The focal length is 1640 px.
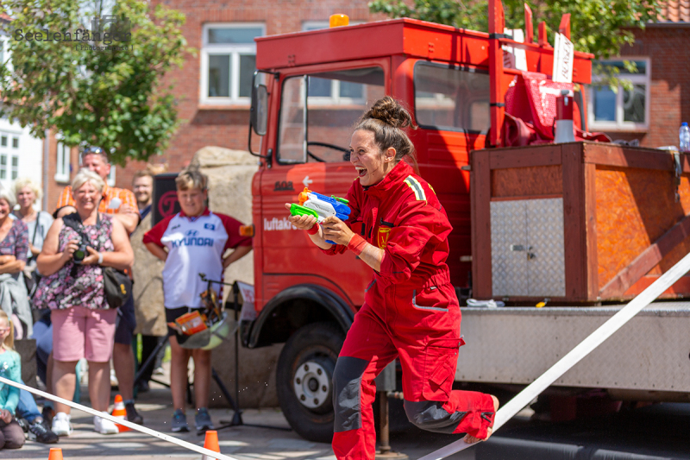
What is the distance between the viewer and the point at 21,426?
1234 cm

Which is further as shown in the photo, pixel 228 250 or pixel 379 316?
pixel 228 250

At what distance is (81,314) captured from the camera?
1273 centimetres

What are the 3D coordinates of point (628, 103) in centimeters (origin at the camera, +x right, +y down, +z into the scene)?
(628, -281, 3634)

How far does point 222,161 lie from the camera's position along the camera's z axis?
1980cm

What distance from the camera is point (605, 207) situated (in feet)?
32.7

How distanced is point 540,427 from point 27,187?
7264 millimetres

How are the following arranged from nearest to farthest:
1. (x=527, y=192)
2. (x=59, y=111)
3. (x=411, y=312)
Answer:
(x=411, y=312)
(x=527, y=192)
(x=59, y=111)

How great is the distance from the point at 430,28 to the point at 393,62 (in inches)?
16.3

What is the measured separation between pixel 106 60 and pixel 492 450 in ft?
43.9

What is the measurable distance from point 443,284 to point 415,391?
55 cm

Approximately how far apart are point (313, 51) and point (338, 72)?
1.14 ft

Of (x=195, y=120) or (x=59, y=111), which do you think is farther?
(x=195, y=120)

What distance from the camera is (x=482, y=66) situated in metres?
12.3

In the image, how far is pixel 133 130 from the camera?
22.5m

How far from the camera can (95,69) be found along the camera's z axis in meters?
21.8

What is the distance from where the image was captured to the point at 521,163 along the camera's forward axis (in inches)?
404

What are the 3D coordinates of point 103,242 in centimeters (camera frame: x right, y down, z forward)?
(-191, 10, 1297)

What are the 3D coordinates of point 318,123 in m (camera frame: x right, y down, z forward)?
(-0.20, -0.79, 12.25)

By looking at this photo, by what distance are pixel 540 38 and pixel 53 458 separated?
6134 millimetres

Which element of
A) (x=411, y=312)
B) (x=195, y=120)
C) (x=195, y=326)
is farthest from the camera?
(x=195, y=120)

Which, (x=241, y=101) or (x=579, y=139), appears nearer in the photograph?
(x=579, y=139)

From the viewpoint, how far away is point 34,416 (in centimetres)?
1246
